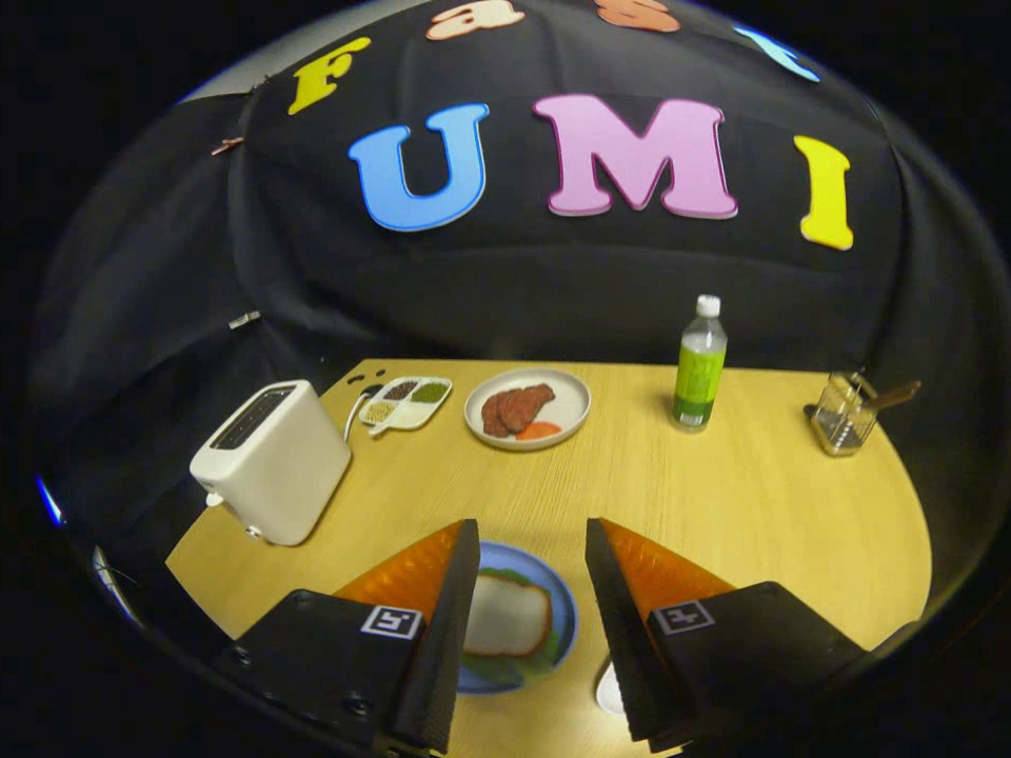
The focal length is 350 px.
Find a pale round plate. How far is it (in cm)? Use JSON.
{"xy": [570, 406], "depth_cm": 54.5}
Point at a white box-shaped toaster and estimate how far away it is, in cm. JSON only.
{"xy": [272, 463], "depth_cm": 30.7}
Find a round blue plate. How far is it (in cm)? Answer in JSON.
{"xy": [559, 590], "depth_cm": 26.1}
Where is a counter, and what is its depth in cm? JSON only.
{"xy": [755, 505], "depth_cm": 31.8}
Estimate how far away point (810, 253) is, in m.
0.452
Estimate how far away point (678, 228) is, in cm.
50.7
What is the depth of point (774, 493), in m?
0.325
